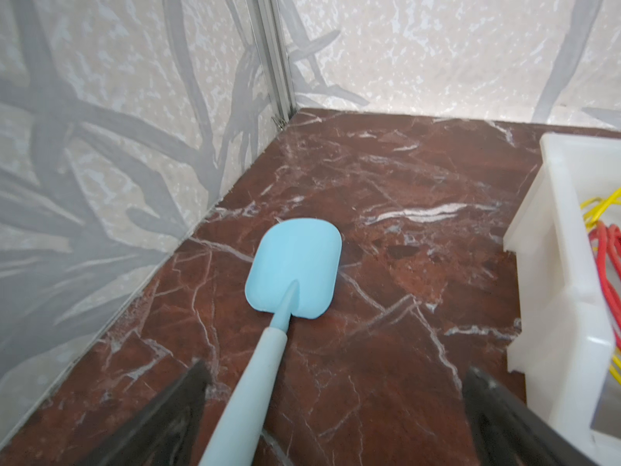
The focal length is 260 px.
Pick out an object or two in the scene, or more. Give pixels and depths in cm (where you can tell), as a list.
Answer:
- white bin [558,282]
- light blue spatula [292,273]: 20.7 cm

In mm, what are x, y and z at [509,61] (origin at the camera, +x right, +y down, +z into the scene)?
(256, -206, 312)

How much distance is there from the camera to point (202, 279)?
0.785 feet

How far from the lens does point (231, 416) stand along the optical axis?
14.4cm

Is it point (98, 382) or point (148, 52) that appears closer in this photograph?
point (98, 382)

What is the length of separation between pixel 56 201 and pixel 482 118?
1.640ft

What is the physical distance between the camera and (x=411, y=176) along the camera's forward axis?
0.28 meters

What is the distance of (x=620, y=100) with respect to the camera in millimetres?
288

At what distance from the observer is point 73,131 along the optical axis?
0.24 metres

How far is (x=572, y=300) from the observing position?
0.333 feet

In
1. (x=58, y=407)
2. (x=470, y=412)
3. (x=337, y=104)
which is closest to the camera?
(x=470, y=412)

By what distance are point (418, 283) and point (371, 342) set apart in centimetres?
5.8

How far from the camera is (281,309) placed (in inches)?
7.53

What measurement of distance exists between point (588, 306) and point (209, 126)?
39.3 centimetres

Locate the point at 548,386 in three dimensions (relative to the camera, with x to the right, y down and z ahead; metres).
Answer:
(0.111, 0.067, 0.112)

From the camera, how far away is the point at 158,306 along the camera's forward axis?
0.23m

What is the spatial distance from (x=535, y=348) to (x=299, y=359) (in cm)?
13.8

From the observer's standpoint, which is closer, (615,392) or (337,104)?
(615,392)
